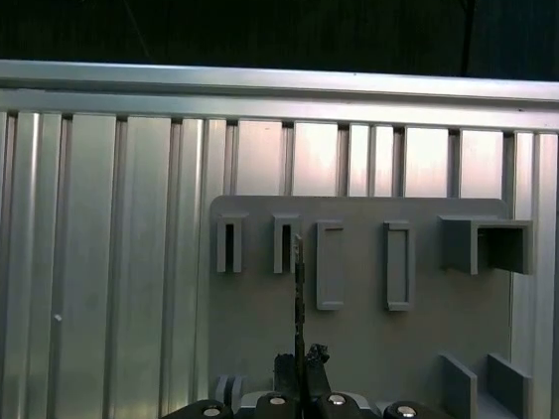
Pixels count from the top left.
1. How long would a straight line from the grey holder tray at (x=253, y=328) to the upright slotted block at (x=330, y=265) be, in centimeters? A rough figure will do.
7 centimeters
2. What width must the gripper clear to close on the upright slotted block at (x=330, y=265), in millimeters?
About 19 millimeters, judging by the image.
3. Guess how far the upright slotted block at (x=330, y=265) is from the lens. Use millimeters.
I'd estimate 260 millimeters.
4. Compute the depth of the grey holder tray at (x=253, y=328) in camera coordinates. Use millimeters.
268 millimeters from the camera.
